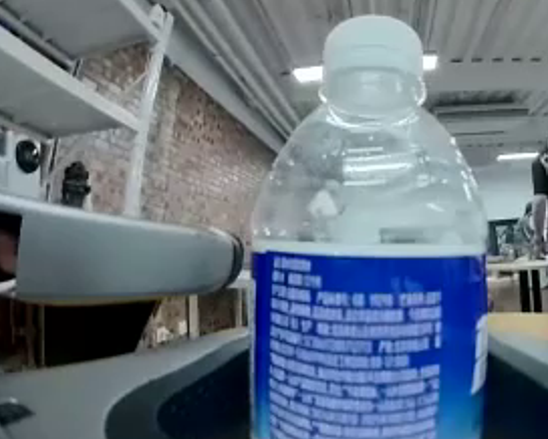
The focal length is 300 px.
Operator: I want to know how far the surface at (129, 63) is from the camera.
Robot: About 173.4 cm.
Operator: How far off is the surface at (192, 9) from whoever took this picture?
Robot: About 173.6 cm.
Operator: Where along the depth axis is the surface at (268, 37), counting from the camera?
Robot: About 249.7 cm.
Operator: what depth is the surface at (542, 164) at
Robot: About 122.3 cm.
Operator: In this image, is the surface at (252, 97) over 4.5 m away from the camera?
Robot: No.
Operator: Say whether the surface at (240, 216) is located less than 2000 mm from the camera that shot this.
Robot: No.
